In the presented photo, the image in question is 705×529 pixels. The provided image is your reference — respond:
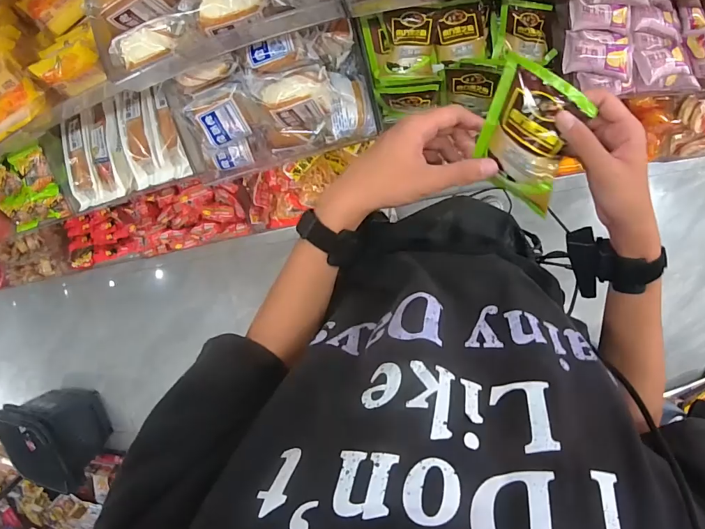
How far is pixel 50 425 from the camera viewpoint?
1.54 m

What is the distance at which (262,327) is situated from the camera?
0.41 metres

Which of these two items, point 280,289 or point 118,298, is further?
point 118,298

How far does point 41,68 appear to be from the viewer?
425 mm

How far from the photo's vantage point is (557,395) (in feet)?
0.78

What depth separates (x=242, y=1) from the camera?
37.9 centimetres

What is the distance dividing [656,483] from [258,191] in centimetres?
82.6

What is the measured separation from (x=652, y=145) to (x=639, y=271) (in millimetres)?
568

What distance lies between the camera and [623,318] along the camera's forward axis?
352mm

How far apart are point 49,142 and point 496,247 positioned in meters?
0.80

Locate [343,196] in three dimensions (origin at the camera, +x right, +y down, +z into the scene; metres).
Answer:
(-0.008, -0.059, 0.373)

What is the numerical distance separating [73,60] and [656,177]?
5.877ft

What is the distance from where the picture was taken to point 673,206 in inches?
50.08

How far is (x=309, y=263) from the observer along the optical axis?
15.24 inches

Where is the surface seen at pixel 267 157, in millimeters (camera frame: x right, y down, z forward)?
(-142, -171, 678)

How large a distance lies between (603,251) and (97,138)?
797 mm

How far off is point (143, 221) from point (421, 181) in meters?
0.72

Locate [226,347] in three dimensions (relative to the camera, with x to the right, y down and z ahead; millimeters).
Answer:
(-120, 78, 390)

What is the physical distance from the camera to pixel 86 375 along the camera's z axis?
1876 millimetres
